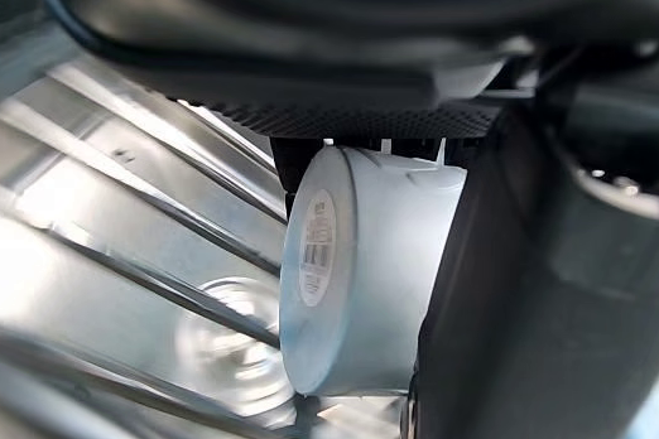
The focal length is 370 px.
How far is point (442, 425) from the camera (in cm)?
5.9
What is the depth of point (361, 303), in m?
0.078
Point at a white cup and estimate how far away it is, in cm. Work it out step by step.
Pixel: (373, 213)
Edge pixels: (324, 393), (389, 155)
Apparent size = √((389 - 324)² + (393 - 155)²) = 247 px
Physical size ≈ 5.7 cm
Depth = focal length · physical size / apparent size = 370 · 5.7 / 247 = 8.5 cm
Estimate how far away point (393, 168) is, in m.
0.089
